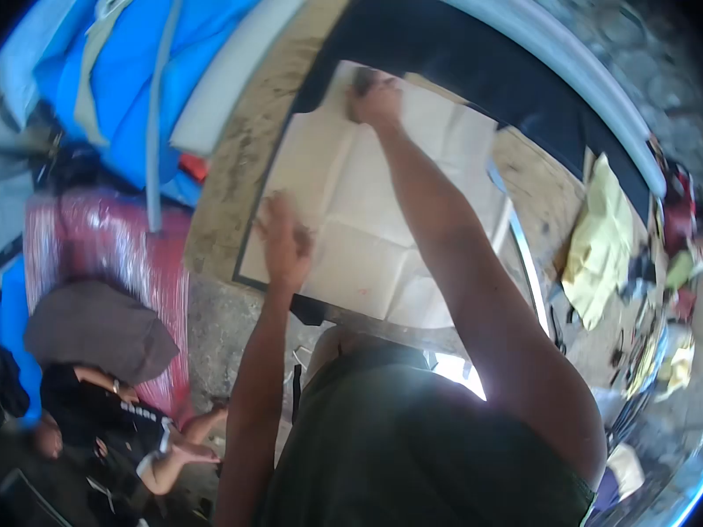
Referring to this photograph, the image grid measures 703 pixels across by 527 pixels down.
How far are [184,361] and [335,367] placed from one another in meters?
1.28

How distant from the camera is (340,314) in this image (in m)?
0.54

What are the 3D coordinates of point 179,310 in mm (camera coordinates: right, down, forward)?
(-928, 244, 1226)

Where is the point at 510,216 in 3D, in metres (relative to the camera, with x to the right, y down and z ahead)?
(0.369, -0.113, 0.541)

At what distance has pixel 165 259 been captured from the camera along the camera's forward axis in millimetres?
1031

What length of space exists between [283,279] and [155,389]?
1.20 metres

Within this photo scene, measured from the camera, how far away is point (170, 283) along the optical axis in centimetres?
110.5

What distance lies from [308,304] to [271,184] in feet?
0.81

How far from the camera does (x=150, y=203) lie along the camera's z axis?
46.6cm

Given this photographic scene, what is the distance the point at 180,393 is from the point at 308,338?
90.9 cm

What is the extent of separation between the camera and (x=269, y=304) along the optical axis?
0.44 m

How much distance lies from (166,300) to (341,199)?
1079mm

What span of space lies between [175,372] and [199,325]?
344mm

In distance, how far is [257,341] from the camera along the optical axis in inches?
16.04

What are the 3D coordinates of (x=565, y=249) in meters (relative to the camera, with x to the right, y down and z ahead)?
(0.591, -0.045, 0.574)

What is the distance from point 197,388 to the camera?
1.52m

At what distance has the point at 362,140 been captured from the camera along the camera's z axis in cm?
49.9

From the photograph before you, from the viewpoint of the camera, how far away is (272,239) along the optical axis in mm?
463
